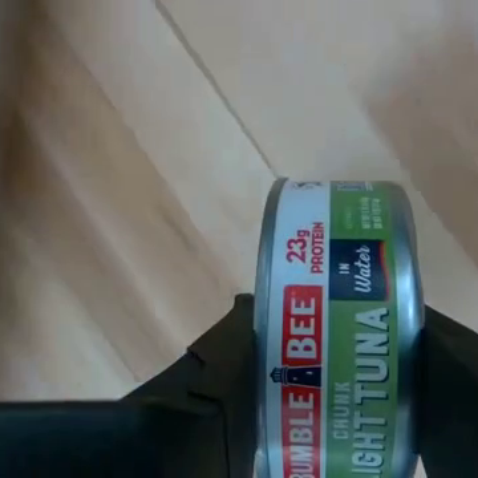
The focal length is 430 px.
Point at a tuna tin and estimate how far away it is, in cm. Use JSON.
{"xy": [337, 314], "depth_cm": 8.2}
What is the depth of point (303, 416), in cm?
8.1
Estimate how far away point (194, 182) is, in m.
0.183
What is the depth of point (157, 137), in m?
0.185
